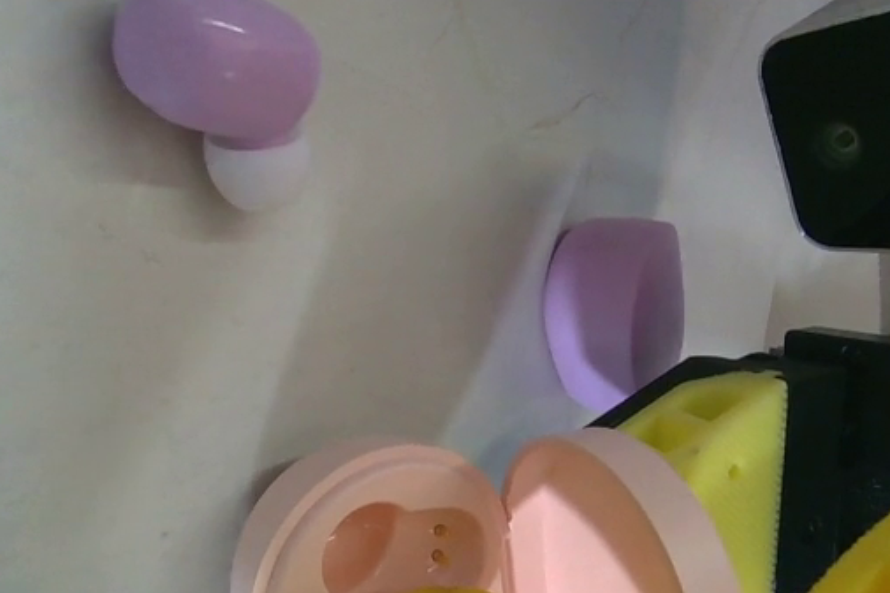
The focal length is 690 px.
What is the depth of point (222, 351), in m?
0.088
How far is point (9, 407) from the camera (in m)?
0.067
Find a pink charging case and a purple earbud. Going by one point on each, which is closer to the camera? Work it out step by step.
Pink charging case: at (597, 539), depth ≈ 8.5 cm
Purple earbud: at (210, 55), depth ≈ 6.3 cm
Comparison: 6.3 < 8.5
Answer: purple earbud
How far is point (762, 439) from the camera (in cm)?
12.0
